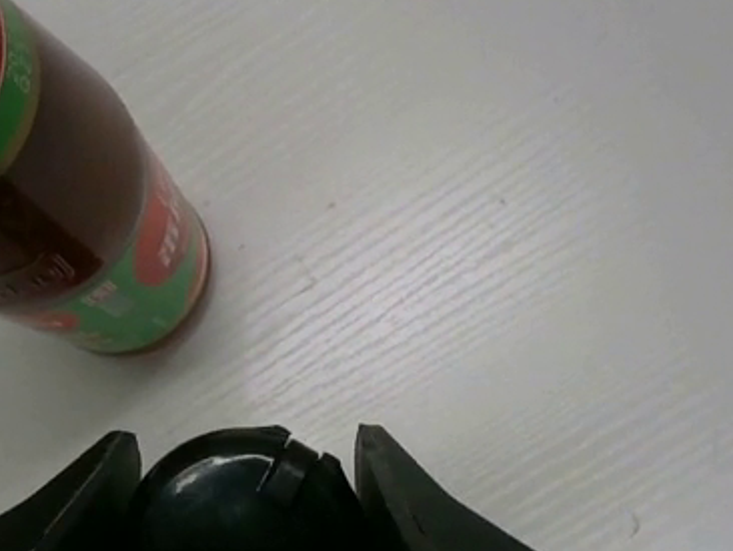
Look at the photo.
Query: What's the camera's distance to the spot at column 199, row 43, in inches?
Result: approximately 9.9 inches
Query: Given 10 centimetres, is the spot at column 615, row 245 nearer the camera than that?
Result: no
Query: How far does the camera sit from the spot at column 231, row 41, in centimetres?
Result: approximately 25.3 centimetres
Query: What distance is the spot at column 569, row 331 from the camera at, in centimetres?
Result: approximately 23.6 centimetres
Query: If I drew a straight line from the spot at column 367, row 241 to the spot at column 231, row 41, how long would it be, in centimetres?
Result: approximately 7.8 centimetres
